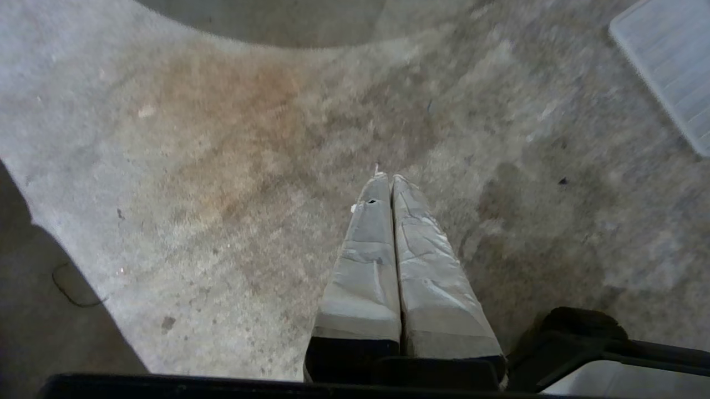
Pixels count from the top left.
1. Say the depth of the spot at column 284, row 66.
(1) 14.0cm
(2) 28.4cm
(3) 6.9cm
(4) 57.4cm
4
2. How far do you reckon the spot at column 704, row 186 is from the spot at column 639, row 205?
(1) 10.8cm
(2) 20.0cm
1
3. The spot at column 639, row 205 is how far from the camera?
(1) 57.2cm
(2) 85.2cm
1
